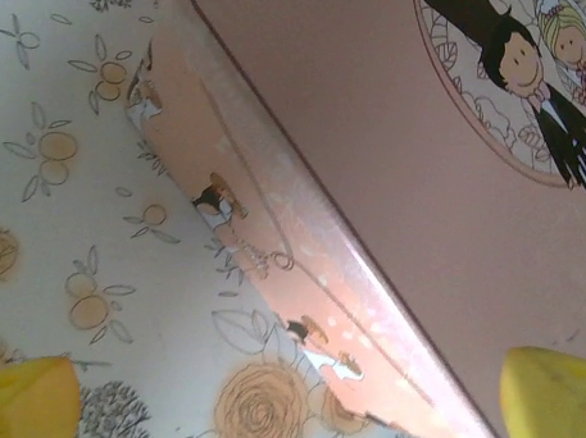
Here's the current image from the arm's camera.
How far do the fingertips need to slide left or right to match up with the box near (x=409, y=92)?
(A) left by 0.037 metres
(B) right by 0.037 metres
(B)

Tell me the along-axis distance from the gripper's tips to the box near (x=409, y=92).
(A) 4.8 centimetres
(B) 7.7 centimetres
(B)

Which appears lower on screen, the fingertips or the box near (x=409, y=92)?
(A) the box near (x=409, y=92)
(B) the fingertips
(B)

